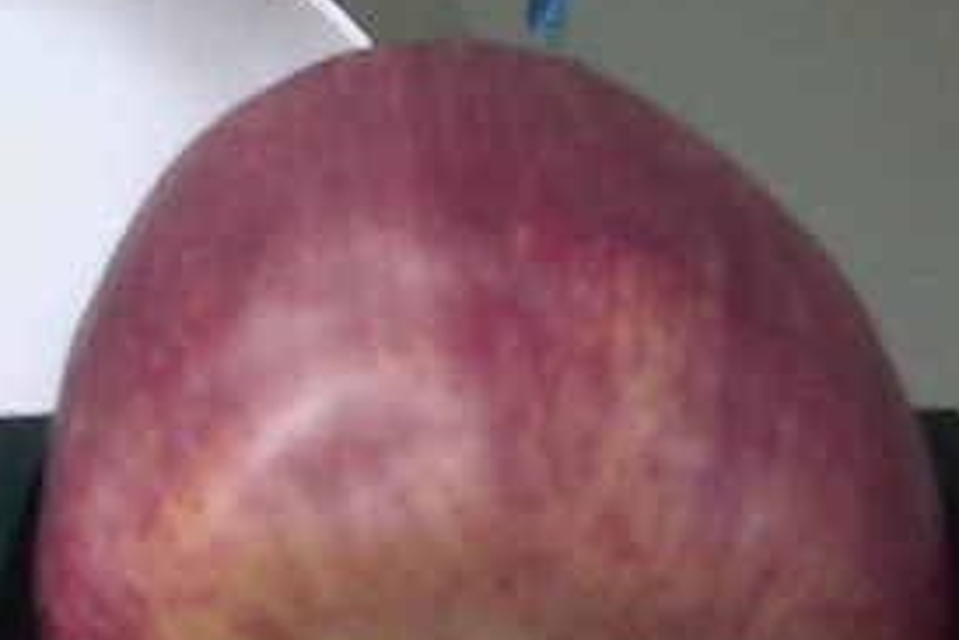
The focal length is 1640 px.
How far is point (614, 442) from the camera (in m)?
0.11
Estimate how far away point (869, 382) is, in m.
0.12
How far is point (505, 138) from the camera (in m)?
0.13
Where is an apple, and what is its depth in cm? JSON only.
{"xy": [488, 540], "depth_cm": 10.4}
